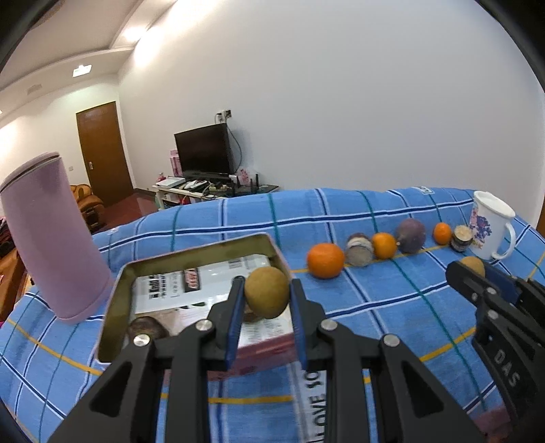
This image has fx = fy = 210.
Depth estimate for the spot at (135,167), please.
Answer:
3.27 m.
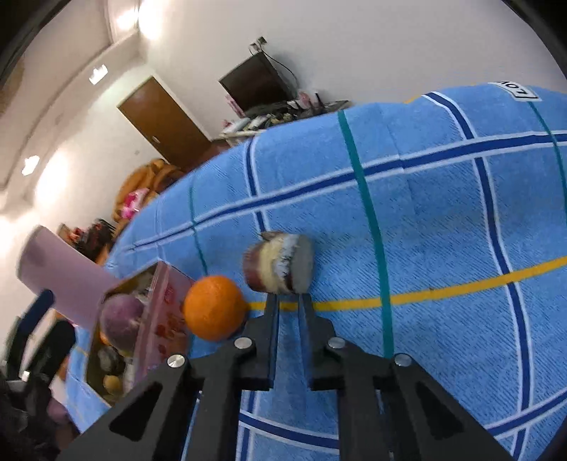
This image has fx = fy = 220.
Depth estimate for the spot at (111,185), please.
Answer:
2.97 m.
